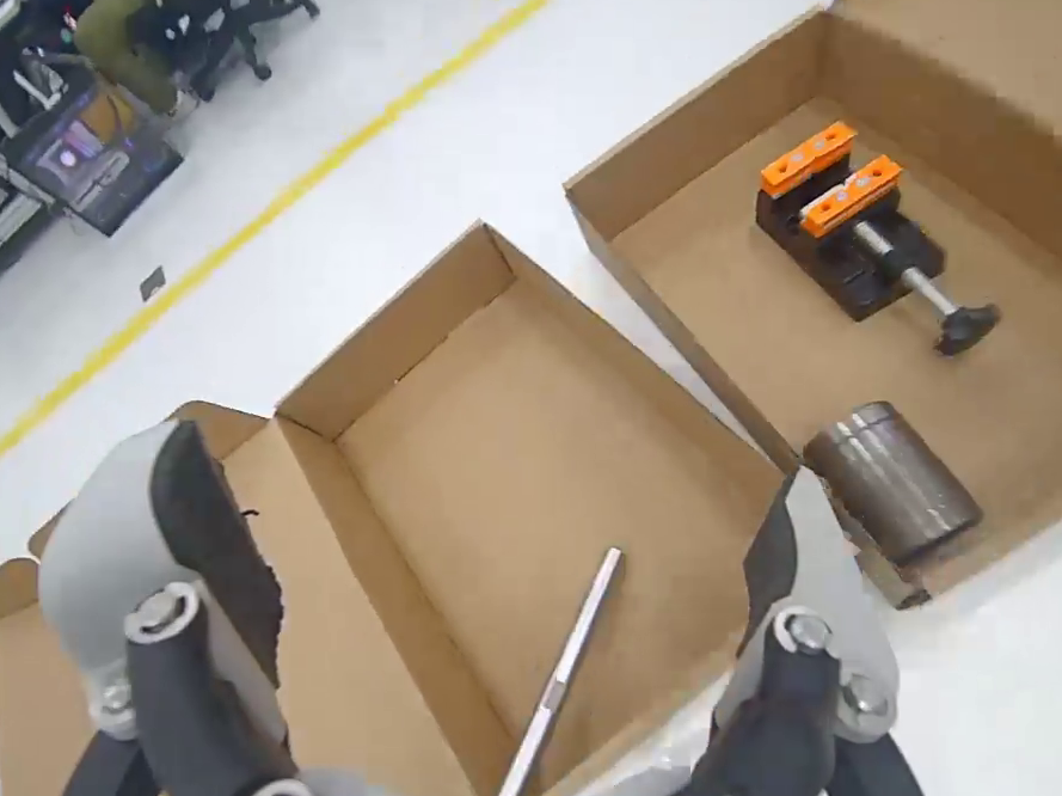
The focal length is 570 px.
The dull grey metal cylinder appears at a camera distance of twenty-seven centimetres.
Measured across, the dull grey metal cylinder comes to five centimetres.
Physically, the dull grey metal cylinder is about seven centimetres in length.
